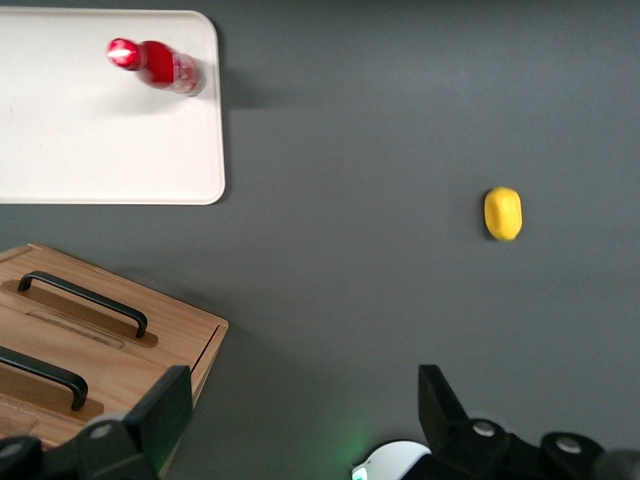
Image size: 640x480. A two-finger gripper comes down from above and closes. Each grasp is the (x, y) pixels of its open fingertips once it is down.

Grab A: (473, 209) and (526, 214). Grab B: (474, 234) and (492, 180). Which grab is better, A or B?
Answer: A

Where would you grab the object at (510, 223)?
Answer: [[472, 216], [527, 207]]

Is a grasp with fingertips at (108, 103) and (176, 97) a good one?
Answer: No

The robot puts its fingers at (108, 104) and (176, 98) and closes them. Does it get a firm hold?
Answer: No

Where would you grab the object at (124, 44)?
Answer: [[129, 88], [160, 39]]

